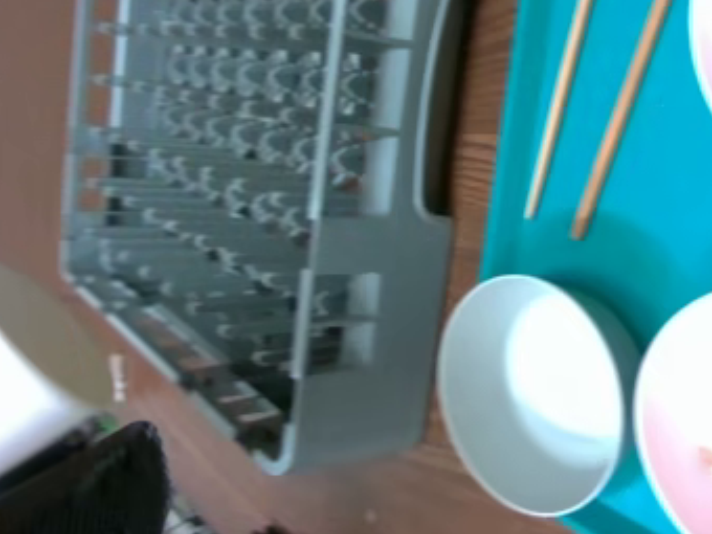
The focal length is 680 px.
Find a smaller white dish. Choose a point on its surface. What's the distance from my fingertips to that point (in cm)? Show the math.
Where the fingertips would meet: pixel (455, 462), depth ≈ 9.5 cm
Smaller white dish: pixel (539, 354), depth ≈ 38.8 cm
Forward = object depth − fingertip depth = 38.8 − 9.5 = 29.3 cm
Right of the fingertips ≈ 4.7 cm
Down from the fingertips ≈ 4.6 cm
Straight-line distance = √(forward² + right² + down²) = √(29.3² + 4.7² + 4.6²) = 30.0 cm
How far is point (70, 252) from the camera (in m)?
0.724
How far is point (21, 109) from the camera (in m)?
0.781
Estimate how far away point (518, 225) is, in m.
0.405
